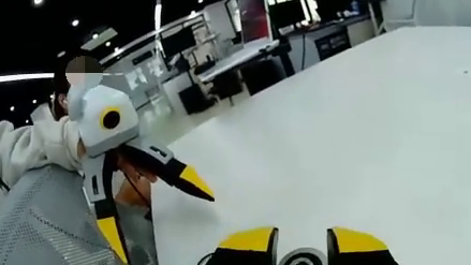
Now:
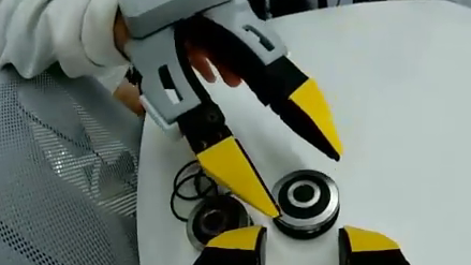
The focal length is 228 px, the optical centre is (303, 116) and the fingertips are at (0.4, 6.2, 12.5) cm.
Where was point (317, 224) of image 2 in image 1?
out of view
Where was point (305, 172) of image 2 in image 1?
[299, 251]
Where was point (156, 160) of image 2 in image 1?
[173, 247]
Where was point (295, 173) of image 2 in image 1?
[291, 253]
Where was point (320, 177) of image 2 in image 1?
[311, 253]
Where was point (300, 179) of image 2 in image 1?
[297, 257]
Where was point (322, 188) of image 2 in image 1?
[315, 262]
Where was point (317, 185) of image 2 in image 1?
[310, 260]
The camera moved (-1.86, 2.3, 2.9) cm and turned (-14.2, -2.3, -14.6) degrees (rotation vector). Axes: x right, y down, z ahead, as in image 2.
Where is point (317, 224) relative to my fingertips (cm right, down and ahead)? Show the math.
Same point in image 1: out of view, so can't triangulate
Estimated depth: about 11.7 cm
Right of the camera: about 0.8 cm
Down from the camera: about 6.0 cm
From the fingertips = (right, down, depth) - fingertips = (0.8, 6.0, 11.7) - (0.4, 6.2, 12.5) = (0.4, -0.2, -0.8) cm
If I closed now, would that point be between the fingertips? yes
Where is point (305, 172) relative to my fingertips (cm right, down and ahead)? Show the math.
Same point in image 1: (299, 251)
Lens distortion: too large to triangulate
Estimated depth: about 14.3 cm
Right of the camera = (x - centre x) * depth / focal length = (305 - 303) * 14.3 / 228 = 0.1 cm
Down from the camera = (y - centre y) * depth / focal length = (172 - 116) * 14.3 / 228 = 3.5 cm
From the fingertips = (right, down, depth) - fingertips = (0.1, 3.5, 14.3) - (0.4, 6.2, 12.5) = (-0.3, -2.7, 1.8) cm
If I closed now, would that point be between the fingertips? no
